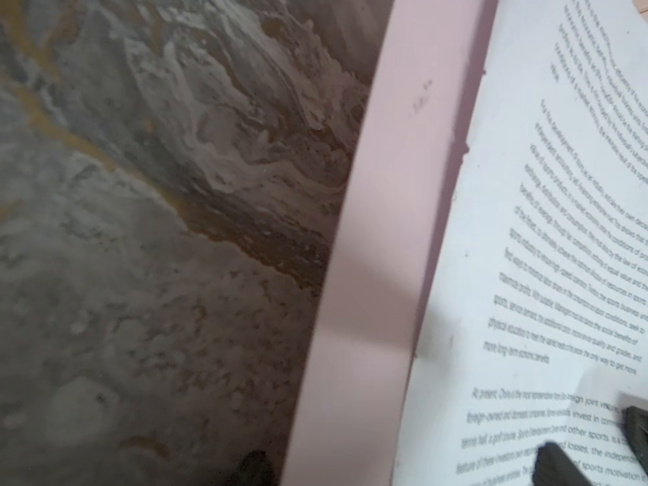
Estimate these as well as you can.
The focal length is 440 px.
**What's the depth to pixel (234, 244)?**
Its depth is about 102 mm.

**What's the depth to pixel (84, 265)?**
Its depth is about 84 mm.

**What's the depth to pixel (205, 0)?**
Its depth is about 97 mm.

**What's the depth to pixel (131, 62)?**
Its depth is about 88 mm.

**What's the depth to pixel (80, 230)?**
Its depth is about 83 mm.

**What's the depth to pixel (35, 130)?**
Its depth is about 79 mm.

